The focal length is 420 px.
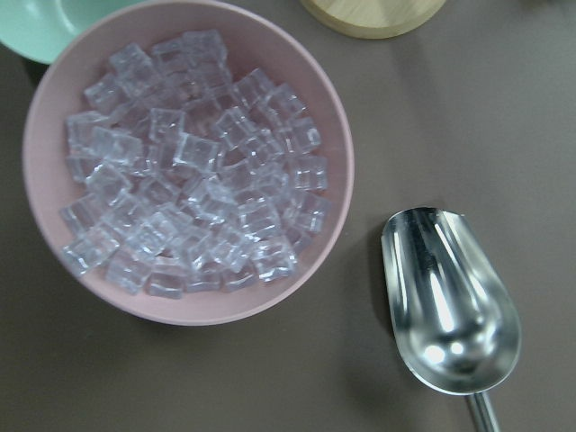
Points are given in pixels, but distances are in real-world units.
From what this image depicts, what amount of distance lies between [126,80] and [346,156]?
0.557 ft

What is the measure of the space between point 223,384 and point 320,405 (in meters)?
0.09

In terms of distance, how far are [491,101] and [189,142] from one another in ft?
0.84

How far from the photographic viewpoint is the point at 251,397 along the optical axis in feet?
1.20

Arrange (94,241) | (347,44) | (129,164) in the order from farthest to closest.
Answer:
(347,44) → (129,164) → (94,241)

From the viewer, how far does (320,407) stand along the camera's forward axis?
36.4 cm

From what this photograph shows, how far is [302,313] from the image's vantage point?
0.36 meters

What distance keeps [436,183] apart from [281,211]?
0.14 metres

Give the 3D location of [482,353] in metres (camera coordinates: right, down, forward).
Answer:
(0.148, 0.106, 0.317)

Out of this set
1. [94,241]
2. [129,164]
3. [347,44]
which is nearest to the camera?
[94,241]

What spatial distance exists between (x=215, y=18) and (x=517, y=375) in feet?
1.26

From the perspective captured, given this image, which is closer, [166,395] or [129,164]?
[129,164]

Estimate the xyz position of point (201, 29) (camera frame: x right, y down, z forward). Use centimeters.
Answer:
(-6.3, -13.3, 29.8)

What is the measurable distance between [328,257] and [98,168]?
194 millimetres

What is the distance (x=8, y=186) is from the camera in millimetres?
348

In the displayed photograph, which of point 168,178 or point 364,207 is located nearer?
point 168,178

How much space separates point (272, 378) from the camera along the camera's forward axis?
0.36 m

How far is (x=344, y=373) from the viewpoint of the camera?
1.189 feet

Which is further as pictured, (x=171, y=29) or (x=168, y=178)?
(x=168, y=178)

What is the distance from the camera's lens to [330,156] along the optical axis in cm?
31.4

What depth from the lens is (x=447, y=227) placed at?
0.33 meters

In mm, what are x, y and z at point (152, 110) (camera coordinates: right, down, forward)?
(-103, -79, 315)

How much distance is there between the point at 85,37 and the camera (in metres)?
0.28
